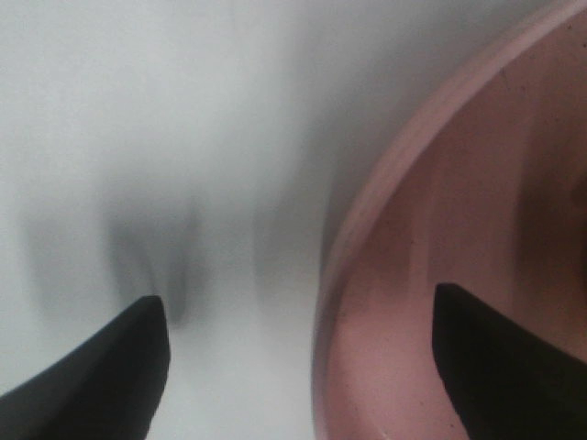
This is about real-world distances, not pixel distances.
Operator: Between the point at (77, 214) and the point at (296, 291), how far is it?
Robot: 2.6 inches.
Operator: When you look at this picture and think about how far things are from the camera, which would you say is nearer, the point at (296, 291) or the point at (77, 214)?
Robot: The point at (77, 214).
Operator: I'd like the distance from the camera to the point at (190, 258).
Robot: 5.2 inches.
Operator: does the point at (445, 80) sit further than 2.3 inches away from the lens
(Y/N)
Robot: Y.
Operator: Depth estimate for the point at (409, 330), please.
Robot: 5.6 inches.
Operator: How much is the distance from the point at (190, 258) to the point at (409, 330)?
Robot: 2.8 inches.
